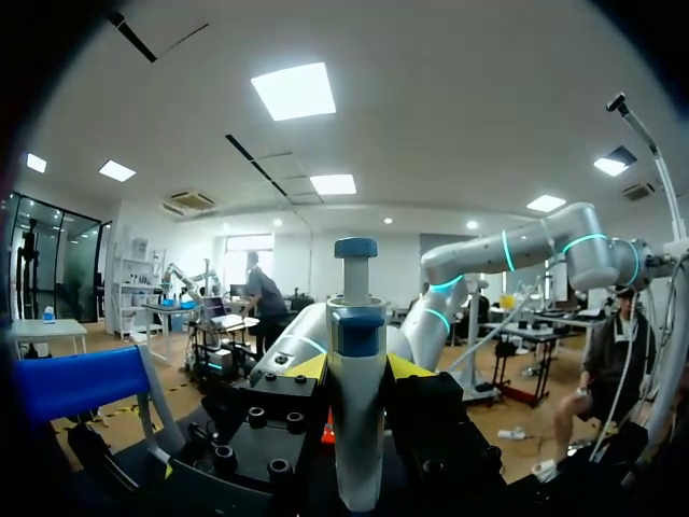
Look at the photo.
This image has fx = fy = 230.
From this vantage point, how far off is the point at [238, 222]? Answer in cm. 450.3 centimetres
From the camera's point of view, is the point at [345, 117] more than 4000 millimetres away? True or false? false
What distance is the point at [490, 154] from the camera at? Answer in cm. 207.2 centimetres
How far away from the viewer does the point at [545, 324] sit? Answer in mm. 1750 millimetres
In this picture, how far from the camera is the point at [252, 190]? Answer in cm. 321.5 centimetres
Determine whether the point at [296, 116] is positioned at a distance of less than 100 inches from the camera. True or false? true
